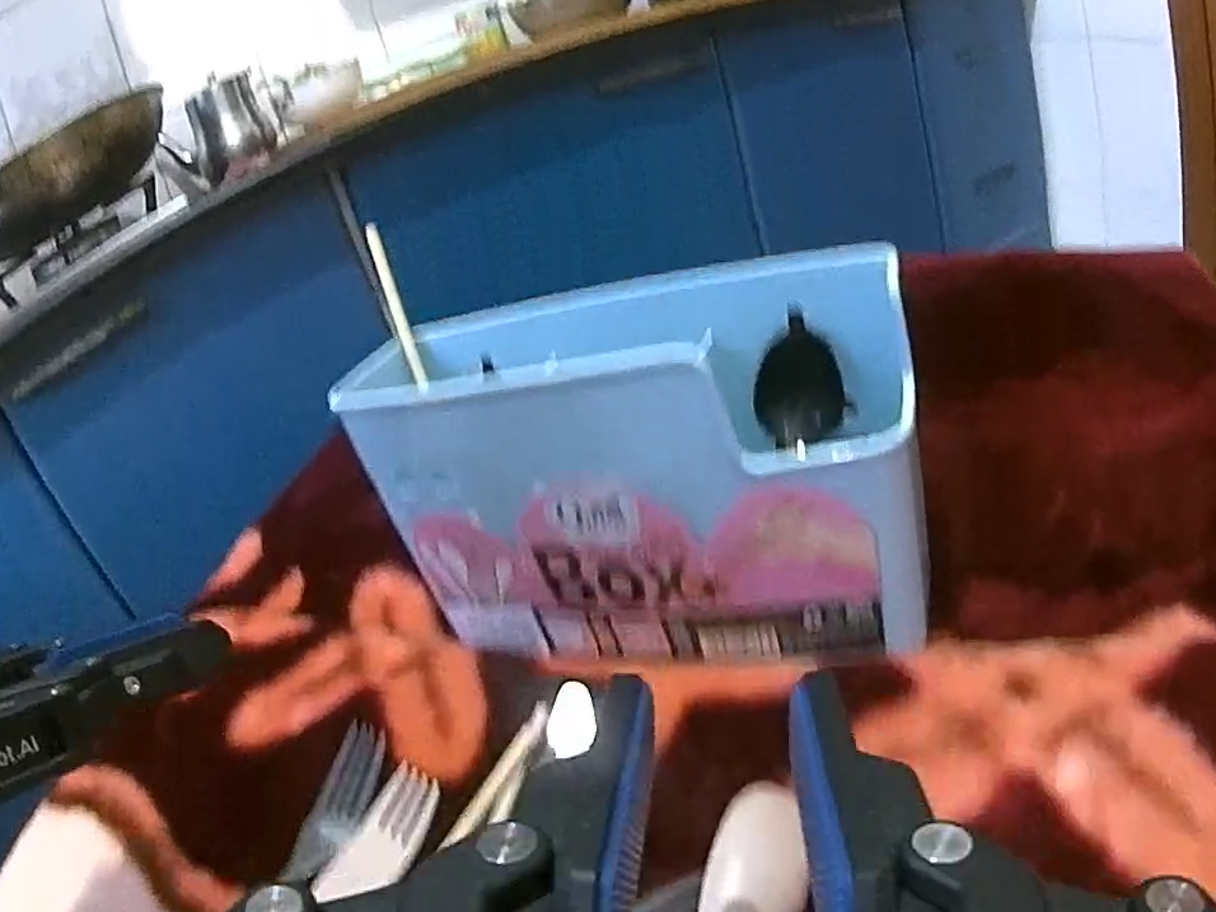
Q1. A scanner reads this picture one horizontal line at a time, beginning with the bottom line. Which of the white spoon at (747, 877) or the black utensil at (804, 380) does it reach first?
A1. the white spoon

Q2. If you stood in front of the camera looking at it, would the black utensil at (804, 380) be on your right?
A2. no

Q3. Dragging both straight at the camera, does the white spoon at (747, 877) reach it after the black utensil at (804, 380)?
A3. no

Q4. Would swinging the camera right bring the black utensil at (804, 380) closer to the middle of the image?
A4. yes

